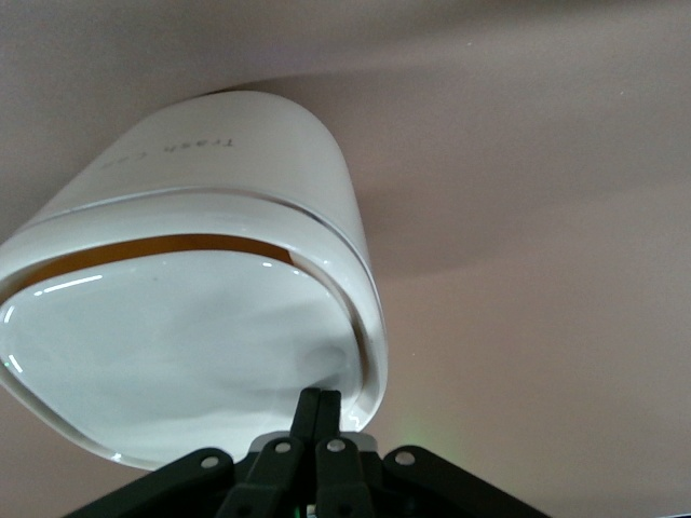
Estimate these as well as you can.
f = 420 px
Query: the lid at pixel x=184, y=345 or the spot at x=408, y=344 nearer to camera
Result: the lid at pixel x=184, y=345
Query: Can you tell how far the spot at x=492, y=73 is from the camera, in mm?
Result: about 222 mm
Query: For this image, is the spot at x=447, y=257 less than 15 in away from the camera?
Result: yes
